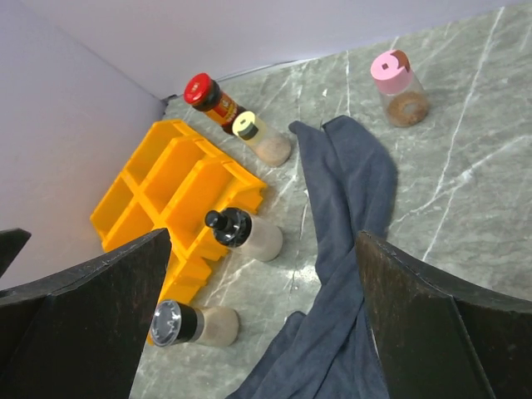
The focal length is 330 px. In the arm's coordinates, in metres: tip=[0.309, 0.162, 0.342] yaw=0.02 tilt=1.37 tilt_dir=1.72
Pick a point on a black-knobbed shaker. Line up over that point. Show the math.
Black-knobbed shaker: pixel (250, 235)
Where the gripper would land: (423, 313)
Offset right in the image ≈ -0.198 m
Offset up in the image ≈ 0.113 m
Image right, in the arm's axes = (cos(yaw), sin(yaw)) = (cos(0.02), sin(0.02)) = (1.000, 0.020)
Image up, in the arm's axes = (-sin(yaw), cos(yaw)) = (-0.020, 1.000)
Move = offset right × image right + offset up × image up = -0.198 × (1.000, 0.020) + 0.113 × (-0.020, 1.000) = (-0.200, 0.109) m
Goal = tip + move = (0.309, 0.162) + (-0.200, 0.109) = (0.109, 0.271) m
Length of the move = √((-0.200)² + 0.109²) = 0.228 m
Lined up to begin with (within 0.02 m)? 0.228 ≥ 0.02, so no
